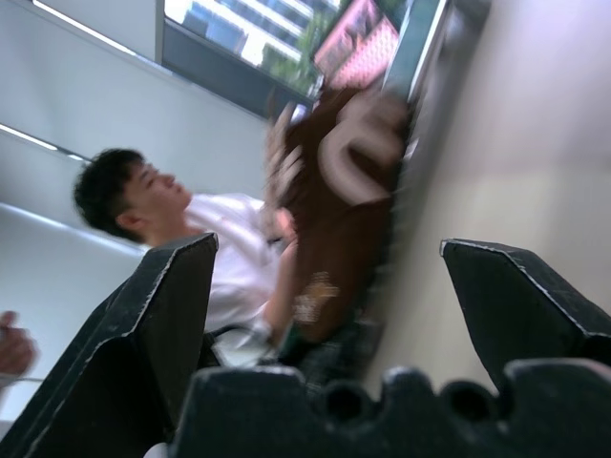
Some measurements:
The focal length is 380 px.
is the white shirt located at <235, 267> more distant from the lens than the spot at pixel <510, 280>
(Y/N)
Y
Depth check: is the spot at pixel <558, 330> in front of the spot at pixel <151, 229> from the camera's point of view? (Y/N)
Y
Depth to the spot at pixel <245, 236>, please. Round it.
1.08 m
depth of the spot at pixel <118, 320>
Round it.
0.06 m
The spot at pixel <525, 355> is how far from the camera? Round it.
0.07 m
